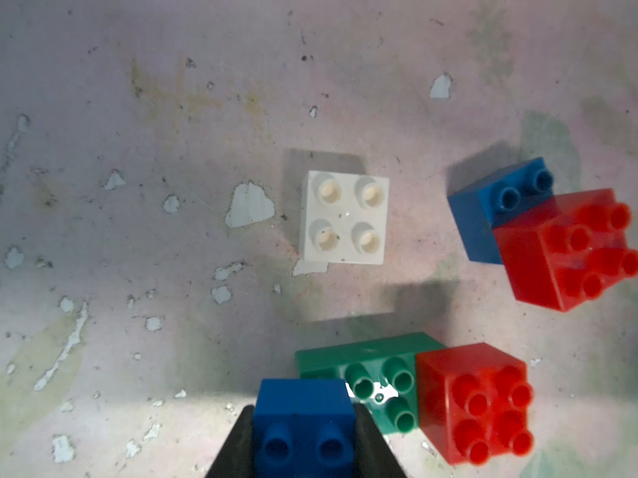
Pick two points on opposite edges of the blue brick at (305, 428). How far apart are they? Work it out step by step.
Real size ≈ 3.0 cm
Endpoints: (253, 428), (354, 428)
Apparent size = 354 - 253 = 101 px
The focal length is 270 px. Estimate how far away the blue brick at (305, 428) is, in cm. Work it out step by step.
Depth = focal length × real size / apparent size = 270 × 3.0 / 101 = 8.0 cm
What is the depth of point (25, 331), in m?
0.108
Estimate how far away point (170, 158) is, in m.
0.108
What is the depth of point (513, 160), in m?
0.127
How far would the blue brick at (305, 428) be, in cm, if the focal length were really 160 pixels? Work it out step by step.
Depth = focal length × real size / apparent size = 160 × 3.0 / 101 = 4.8 cm
